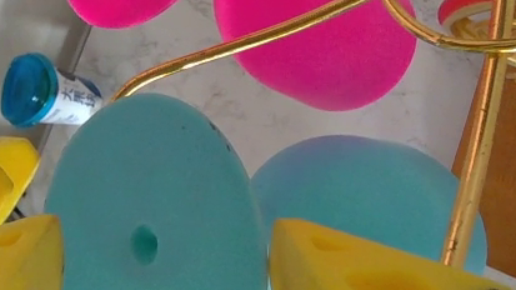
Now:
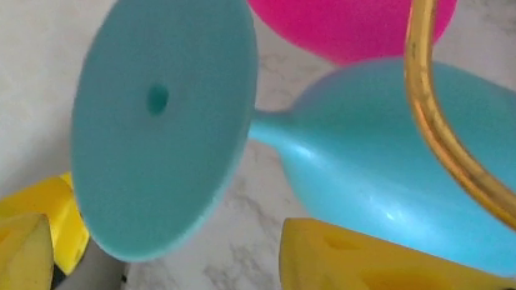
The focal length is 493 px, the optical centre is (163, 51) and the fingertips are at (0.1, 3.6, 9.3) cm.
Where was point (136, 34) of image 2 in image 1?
[130, 167]
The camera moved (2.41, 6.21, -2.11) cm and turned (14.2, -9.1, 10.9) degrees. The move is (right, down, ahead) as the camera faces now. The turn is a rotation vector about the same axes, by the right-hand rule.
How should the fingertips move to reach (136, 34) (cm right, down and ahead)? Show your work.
Match in image 1: (130, 167)
Lens distortion: small
Without the rotation = (130, 167) rotated by (-14.2, 9.1, -10.9) degrees = (246, 305)
Parallax in y = 305 − 34 = 271 px
Pixels from centre = 305 − 51 = 254 px
Depth = (focal length × move down − pixels from centre × move ahead) ÷ parallax = (493 × 6.21 − 254 × (-2.11)) ÷ 271 = (3061.53 − (-535.94)) ÷ 271 = 3597.47 ÷ 271 = 13.3 cm
Right of the camera = (x − centre x) × depth ÷ focal length = (136 − 163) × 13.3 ÷ 493 = -0.7 cm
Down from the camera = (y − centre y) × depth ÷ focal length = (34 − 51) × 13.3 ÷ 493 = -0.5 cm
From the fingertips = (right, down, depth) − fingertips = (-0.7, -0.5, 13.3) − (0.1, 3.6, 9.3) = (-0.8, -4.1, 4.0) cm
Between the fingers? no
